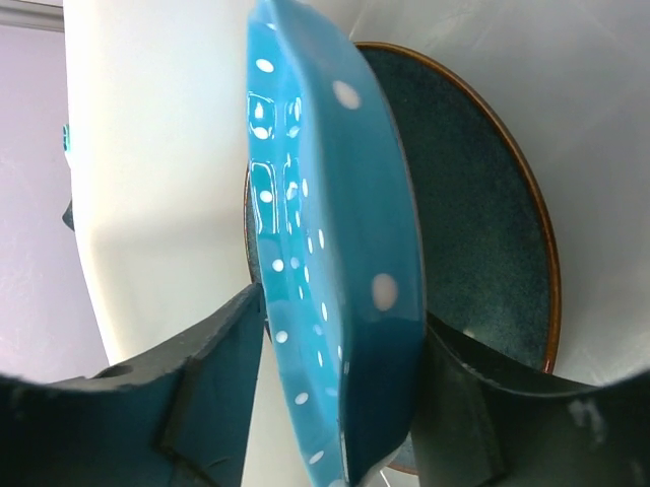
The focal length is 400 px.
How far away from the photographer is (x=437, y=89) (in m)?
0.15

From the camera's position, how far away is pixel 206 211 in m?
0.29

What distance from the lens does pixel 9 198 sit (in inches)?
24.48

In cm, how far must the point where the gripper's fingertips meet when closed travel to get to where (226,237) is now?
17.9

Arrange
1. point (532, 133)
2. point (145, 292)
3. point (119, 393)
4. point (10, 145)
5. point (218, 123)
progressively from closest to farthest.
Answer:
point (119, 393) → point (532, 133) → point (218, 123) → point (145, 292) → point (10, 145)

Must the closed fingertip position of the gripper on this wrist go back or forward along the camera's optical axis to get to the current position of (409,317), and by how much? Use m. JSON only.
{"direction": "back", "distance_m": 0.058}

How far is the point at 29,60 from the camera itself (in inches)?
23.71

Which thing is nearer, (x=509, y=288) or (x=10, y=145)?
(x=509, y=288)

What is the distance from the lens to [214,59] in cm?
19.6

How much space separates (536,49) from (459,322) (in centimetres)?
11.3

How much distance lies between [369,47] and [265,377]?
0.21m

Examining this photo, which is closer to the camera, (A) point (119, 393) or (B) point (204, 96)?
(A) point (119, 393)

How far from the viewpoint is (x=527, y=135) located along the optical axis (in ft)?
0.49

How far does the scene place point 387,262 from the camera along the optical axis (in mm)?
88

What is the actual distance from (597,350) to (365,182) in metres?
0.12

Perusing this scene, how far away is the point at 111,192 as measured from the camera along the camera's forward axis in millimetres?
244

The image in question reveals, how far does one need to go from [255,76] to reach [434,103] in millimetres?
75

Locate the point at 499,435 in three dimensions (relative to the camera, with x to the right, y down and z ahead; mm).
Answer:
(24, 26, 55)

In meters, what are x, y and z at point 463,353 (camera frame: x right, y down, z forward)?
(0.029, 0.023, 0.085)

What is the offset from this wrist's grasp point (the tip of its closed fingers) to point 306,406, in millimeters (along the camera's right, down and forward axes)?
(-8, 47, 17)

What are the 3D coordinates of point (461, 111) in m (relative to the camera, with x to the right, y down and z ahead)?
(0.049, -0.051, 0.148)

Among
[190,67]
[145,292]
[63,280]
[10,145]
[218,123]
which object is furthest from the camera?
[63,280]

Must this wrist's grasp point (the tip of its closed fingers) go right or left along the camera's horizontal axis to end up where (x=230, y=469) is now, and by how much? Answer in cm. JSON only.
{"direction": "left", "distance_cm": 2.4}

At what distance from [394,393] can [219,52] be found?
0.583 ft

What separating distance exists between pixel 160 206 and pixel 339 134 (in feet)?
0.71

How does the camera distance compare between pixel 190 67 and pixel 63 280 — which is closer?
pixel 190 67

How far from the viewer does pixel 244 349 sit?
0.384 feet
